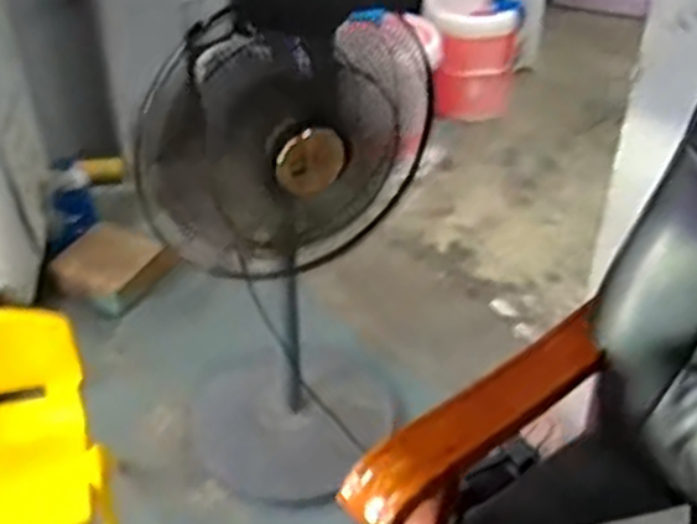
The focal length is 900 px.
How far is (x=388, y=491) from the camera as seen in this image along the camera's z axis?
1.076 m

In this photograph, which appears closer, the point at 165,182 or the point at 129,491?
the point at 165,182

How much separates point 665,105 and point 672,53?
73 millimetres

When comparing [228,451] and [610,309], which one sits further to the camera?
[228,451]

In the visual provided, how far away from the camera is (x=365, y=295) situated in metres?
2.428

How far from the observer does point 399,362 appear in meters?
2.143

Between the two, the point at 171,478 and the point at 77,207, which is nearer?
the point at 171,478

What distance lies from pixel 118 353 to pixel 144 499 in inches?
18.99

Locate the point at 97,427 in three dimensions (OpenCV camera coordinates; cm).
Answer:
(-52.5, 34.6, 185.9)

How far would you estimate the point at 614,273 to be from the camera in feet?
3.975

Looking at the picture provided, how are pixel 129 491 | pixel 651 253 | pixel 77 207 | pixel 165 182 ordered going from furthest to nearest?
pixel 77 207, pixel 129 491, pixel 165 182, pixel 651 253

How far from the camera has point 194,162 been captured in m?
1.320

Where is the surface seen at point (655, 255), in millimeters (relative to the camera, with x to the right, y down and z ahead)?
(387, -8, 1177)

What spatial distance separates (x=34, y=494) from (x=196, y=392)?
0.477 metres

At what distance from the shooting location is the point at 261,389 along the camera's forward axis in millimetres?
1923

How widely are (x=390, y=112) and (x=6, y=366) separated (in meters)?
0.825

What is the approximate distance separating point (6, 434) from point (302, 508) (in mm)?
596

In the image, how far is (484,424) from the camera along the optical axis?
1.106m

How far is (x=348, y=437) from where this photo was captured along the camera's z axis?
1.850 meters

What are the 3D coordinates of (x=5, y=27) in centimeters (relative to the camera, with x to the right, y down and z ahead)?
(-80.6, -55.0, 207.1)

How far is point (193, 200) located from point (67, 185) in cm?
111.7

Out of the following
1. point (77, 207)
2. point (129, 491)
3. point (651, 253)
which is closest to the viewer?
point (651, 253)

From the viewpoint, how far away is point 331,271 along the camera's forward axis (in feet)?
7.948
